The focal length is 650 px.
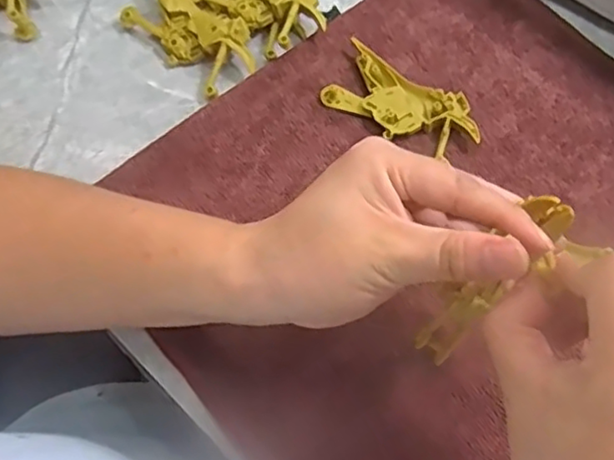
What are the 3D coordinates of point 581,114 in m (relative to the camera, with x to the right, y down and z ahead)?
(0.179, -0.076, 0.402)

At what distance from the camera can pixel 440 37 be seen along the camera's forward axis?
437 millimetres

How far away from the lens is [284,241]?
0.864 ft

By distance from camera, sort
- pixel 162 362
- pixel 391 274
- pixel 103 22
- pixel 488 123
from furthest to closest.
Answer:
pixel 103 22
pixel 488 123
pixel 162 362
pixel 391 274

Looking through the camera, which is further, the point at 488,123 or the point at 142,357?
the point at 488,123

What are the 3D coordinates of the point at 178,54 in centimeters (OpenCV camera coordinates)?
(-8.3, -11.6, 44.8)

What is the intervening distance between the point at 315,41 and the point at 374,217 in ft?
0.736

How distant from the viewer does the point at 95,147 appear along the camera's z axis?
43.1 centimetres

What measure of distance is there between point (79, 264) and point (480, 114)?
255 mm

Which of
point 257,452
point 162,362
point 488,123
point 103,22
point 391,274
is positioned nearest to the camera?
point 391,274

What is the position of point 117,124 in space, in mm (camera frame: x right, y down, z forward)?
(-118, -67, 437)

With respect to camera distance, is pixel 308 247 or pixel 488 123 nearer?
pixel 308 247

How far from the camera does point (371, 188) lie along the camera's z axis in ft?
0.851

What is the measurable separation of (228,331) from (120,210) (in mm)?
84

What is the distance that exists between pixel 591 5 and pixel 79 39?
35.4 cm

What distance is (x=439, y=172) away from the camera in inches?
10.05

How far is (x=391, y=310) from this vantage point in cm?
34.4

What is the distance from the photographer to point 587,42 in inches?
16.87

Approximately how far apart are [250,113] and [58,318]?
6.57 inches

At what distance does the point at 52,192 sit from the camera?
1.065ft

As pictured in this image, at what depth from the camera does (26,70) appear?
465 millimetres

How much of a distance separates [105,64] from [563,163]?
31.0cm

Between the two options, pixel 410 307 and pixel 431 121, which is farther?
pixel 431 121
